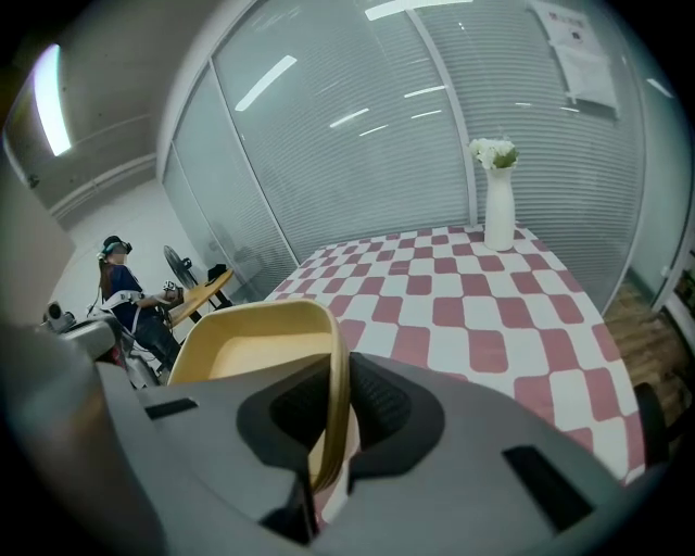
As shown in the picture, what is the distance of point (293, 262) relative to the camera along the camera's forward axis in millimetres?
1186

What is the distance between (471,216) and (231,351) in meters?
0.812

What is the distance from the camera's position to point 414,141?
503mm

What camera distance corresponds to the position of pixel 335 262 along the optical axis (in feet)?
2.298

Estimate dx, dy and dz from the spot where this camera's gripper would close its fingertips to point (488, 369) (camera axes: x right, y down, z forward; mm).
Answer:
(221, 95, 77)

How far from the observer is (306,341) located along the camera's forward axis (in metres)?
0.138

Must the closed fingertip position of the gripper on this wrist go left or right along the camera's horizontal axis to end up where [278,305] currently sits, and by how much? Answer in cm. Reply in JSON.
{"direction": "left", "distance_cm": 5.5}

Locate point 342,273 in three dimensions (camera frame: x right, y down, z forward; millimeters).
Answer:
(-21, -1, 600)

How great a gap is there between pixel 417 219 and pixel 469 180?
26.9cm

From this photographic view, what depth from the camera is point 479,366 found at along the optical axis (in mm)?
193

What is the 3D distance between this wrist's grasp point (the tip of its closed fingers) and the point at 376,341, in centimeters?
22.9

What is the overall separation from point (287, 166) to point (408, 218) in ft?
2.258

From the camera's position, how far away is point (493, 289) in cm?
29.7

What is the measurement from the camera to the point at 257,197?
95.3 cm

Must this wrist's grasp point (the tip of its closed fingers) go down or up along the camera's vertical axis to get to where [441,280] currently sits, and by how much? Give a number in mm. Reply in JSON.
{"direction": "up", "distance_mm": 34}

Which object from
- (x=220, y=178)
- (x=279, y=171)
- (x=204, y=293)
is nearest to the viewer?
(x=279, y=171)

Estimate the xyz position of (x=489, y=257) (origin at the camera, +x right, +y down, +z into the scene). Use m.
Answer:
(0.400, -0.044, 0.380)

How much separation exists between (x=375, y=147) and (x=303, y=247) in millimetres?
727

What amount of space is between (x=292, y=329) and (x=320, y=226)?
33.04 inches

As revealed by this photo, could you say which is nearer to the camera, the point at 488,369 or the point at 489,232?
the point at 488,369

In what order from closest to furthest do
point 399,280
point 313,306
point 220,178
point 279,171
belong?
1. point 313,306
2. point 399,280
3. point 279,171
4. point 220,178

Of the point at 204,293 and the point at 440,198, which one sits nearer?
the point at 440,198

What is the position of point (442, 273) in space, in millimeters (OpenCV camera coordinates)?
(256, 0, 409)

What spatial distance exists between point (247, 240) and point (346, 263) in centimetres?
110.6

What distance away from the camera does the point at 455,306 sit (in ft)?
1.003

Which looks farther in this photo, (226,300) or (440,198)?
(226,300)

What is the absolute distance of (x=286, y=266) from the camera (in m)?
1.264
